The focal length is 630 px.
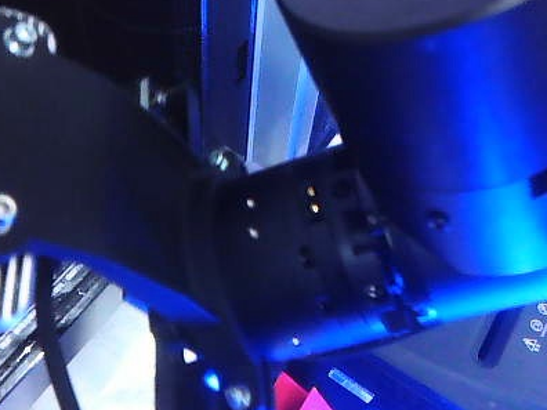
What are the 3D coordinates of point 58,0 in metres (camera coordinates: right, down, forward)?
(-0.105, -0.100, 0.301)

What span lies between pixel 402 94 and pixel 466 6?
1.8 cm

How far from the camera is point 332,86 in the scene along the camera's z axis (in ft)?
0.419

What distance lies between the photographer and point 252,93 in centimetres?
33.2

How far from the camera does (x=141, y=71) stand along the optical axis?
0.307 metres

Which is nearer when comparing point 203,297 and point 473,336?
point 203,297

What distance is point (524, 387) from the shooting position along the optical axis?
2.006 feet

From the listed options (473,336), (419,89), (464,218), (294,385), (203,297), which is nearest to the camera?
(419,89)

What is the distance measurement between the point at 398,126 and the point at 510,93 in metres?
0.021

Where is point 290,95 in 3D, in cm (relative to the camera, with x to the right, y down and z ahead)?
(0.9, -5.7, 32.4)

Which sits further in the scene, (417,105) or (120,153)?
(120,153)

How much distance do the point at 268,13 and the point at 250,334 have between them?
17.4 cm

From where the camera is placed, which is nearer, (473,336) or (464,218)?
(464,218)

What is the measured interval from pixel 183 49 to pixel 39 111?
0.156 meters

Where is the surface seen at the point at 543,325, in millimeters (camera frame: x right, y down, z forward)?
(269, 120, 648)

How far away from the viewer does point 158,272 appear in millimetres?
149

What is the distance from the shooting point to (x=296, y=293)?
0.541 feet

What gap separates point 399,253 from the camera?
0.526 feet

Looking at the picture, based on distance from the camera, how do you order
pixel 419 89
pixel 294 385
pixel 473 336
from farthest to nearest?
pixel 473 336
pixel 294 385
pixel 419 89

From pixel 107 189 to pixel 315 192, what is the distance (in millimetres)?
56

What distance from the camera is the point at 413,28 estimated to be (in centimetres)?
10.5

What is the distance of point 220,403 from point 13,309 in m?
0.081

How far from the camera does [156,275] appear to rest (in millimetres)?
148
